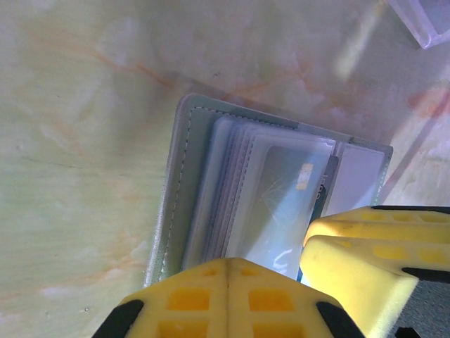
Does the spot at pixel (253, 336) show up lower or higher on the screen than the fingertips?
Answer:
lower
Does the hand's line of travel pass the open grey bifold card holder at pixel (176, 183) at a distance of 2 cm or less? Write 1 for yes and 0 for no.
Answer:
0
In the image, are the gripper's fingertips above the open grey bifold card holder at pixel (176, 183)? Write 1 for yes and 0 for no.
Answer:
0
